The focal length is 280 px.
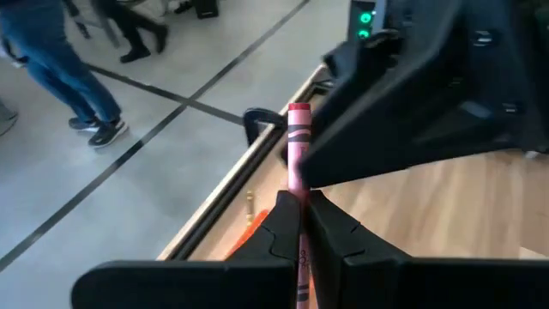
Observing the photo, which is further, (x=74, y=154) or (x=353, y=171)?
(x=74, y=154)

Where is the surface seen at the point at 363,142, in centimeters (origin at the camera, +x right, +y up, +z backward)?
(3.0, 0.5, -9.6)

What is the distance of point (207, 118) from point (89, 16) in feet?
7.038

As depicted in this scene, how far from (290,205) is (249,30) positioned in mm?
3116

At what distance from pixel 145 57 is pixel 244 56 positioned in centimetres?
102.8

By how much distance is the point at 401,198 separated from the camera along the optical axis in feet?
1.484

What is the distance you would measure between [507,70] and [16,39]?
182.2 cm

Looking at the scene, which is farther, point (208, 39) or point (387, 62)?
point (208, 39)

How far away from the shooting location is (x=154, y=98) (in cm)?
225.0

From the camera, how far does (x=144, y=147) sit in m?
1.872

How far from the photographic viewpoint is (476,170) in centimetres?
47.1

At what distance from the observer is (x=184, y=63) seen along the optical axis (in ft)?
8.452

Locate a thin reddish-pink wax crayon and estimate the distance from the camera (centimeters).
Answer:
(298, 172), 10.0 centimeters

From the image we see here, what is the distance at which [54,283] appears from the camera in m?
1.307

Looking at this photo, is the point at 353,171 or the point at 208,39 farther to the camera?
the point at 208,39

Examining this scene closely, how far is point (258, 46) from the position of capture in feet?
8.647

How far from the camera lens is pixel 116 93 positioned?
92.64 inches

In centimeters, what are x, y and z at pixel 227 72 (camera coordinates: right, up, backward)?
(-42.0, 72.8, -239.2)
